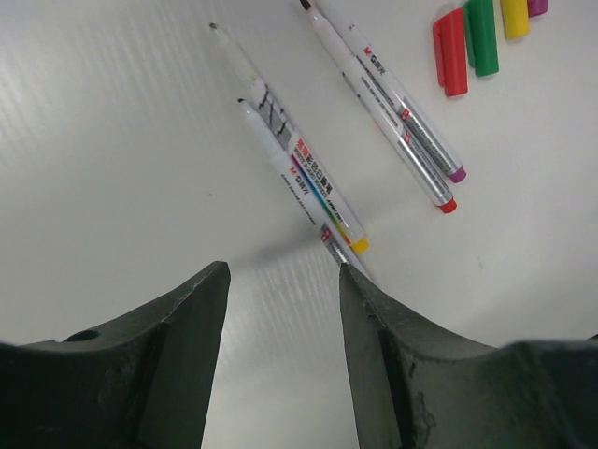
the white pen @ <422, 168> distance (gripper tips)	9.4 cm
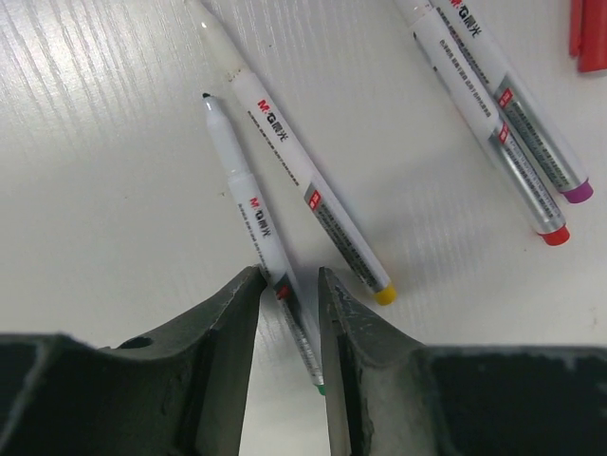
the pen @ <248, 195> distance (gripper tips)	4.0 cm
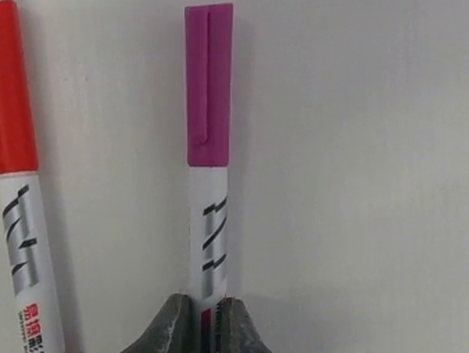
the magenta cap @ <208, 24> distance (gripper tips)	7.5 cm
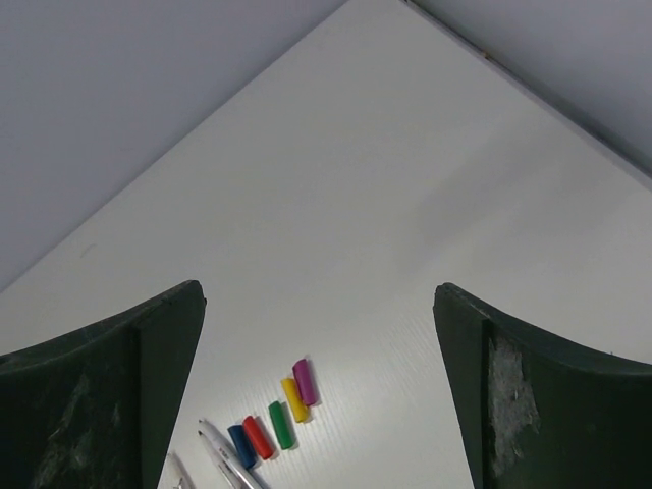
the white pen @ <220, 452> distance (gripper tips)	31.8 cm
